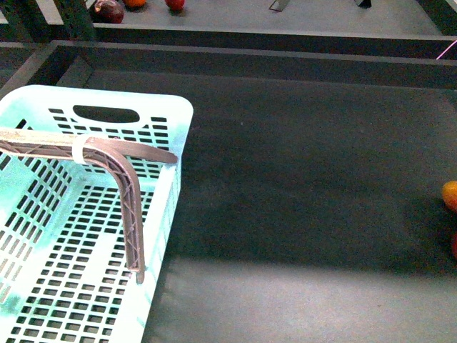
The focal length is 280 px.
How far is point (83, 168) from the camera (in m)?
0.56
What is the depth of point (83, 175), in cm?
57.3
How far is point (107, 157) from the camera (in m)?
0.21
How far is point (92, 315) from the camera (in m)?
0.43
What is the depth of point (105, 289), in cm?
45.4
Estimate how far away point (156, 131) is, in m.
0.46
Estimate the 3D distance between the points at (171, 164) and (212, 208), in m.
0.22
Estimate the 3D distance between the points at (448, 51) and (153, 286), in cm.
90.3
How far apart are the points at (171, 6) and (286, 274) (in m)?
1.08
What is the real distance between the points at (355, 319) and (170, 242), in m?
0.31
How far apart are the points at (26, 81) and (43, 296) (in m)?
0.50
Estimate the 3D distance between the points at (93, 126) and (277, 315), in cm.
42.8
